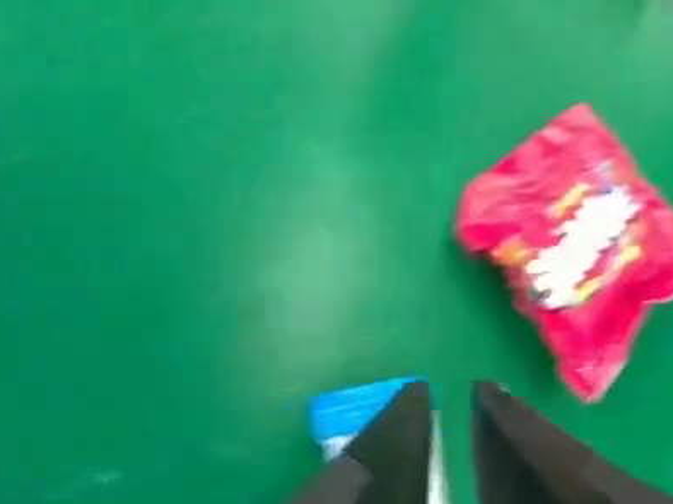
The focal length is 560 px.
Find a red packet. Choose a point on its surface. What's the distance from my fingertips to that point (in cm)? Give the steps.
Where the fingertips would meet: pixel (456, 409), depth ≈ 11.0 cm
Red packet: pixel (596, 250), depth ≈ 16.8 cm
Ahead = object depth − fingertip depth = 16.8 − 11.0 = 5.8 cm
Right of the fingertips ≈ 4.8 cm
Down from the fingertips ≈ -3.8 cm
Distance = √(ahead² + right² + down²) = √(5.8² + 4.8² + (-3.8)²) = 8.4 cm
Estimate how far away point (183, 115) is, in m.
0.14
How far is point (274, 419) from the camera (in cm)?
14.1
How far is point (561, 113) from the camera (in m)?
0.19
